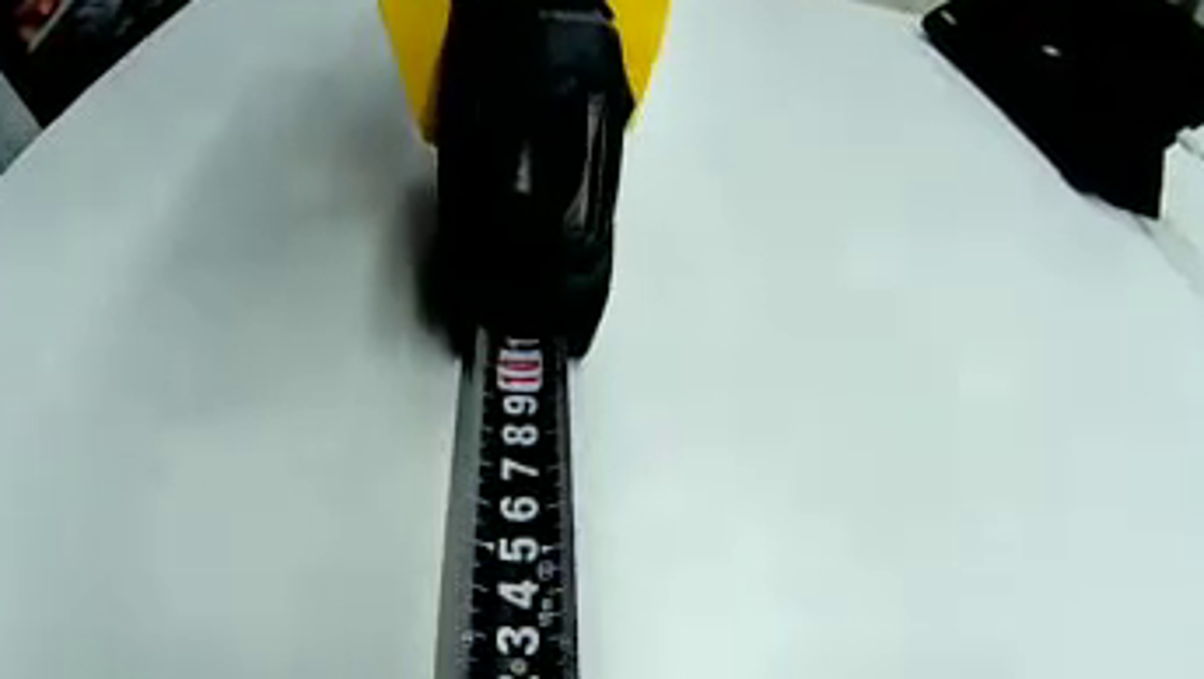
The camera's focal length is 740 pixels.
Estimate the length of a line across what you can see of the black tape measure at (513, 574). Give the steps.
Physical size: about 2.4 cm
Edges: (453, 574), (572, 574)
Apparent size = 572 - 453 = 119 px
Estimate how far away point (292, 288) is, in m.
0.220
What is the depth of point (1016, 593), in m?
0.156
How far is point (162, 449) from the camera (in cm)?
17.6
